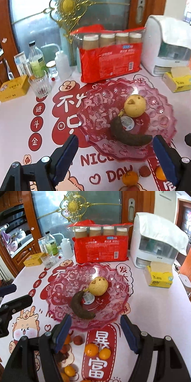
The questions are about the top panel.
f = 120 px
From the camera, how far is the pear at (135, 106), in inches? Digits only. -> 12.4
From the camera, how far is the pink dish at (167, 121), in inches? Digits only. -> 10.8
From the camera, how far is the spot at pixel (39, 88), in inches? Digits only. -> 17.1
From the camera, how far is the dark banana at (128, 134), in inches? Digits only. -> 10.7
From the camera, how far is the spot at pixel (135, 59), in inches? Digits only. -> 18.9
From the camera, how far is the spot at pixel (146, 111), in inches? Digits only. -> 13.9
